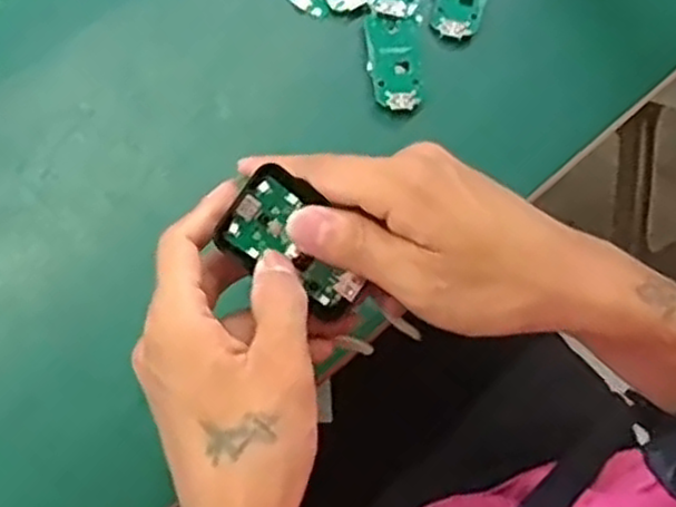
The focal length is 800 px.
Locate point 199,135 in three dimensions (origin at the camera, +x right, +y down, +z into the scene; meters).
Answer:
(-0.082, -0.070, 0.466)

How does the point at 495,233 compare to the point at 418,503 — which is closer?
the point at 495,233

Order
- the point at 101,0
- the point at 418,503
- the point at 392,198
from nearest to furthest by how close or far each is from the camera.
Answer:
the point at 392,198 → the point at 101,0 → the point at 418,503

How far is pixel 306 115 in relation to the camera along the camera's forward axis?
475mm

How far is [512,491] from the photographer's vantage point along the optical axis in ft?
1.834

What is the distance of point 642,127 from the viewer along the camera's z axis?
115.4 centimetres

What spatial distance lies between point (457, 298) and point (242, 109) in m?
0.211

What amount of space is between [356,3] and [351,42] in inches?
1.00

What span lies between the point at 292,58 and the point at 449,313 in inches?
8.78

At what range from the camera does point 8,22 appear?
455mm

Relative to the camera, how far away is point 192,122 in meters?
0.467

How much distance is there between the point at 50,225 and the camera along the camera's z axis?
43.8 centimetres

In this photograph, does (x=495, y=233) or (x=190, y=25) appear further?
(x=190, y=25)

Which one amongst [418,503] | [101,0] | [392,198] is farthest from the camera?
[418,503]

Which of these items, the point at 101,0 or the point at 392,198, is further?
the point at 101,0

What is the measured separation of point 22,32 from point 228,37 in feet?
0.407

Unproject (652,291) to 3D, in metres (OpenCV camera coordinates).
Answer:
(0.127, 0.015, 0.343)

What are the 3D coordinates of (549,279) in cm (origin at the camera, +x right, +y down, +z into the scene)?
(8.2, 0.9, 32.4)

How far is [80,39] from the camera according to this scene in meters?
0.460

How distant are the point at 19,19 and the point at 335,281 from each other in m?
0.268

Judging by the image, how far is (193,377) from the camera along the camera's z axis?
0.969 feet

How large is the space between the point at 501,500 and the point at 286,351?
30.0 centimetres

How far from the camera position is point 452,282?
321mm
